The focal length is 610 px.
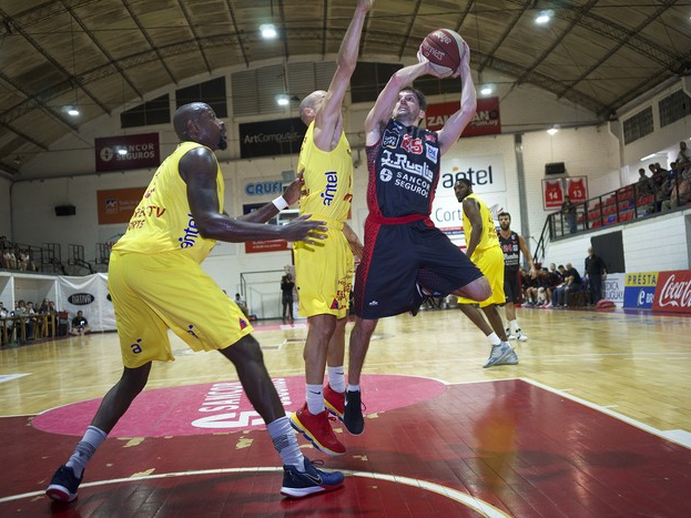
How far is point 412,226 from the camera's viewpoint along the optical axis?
377 centimetres

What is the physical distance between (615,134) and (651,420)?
26.3 meters

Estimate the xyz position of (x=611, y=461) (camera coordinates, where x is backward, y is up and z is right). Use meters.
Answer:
(-2.90, -0.97, 1.27)

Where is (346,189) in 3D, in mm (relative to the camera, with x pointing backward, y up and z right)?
(-3805, 435, 7)

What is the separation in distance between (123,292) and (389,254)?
1.55 m

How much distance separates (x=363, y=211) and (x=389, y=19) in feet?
26.5

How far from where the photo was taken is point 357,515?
2426mm

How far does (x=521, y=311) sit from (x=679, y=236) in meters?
5.05

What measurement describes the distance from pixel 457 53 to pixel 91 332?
834 inches

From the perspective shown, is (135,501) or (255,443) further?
(255,443)

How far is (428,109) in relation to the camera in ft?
84.6

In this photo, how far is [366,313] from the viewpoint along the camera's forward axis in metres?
3.68

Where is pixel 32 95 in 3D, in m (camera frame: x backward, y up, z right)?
(-23.78, 6.33, -12.14)

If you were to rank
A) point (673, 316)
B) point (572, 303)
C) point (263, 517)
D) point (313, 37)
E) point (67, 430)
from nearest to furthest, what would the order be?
1. point (263, 517)
2. point (67, 430)
3. point (673, 316)
4. point (572, 303)
5. point (313, 37)

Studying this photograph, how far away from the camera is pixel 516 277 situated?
9.03 metres

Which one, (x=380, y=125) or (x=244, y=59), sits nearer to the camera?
(x=380, y=125)

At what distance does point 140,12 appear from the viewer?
69.8 ft

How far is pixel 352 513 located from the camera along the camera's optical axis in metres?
2.46

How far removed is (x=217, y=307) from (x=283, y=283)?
21.2 meters

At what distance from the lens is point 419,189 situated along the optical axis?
3.80 metres

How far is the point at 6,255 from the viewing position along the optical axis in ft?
69.5

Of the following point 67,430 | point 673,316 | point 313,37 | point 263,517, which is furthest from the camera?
point 313,37

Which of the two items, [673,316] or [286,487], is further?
[673,316]
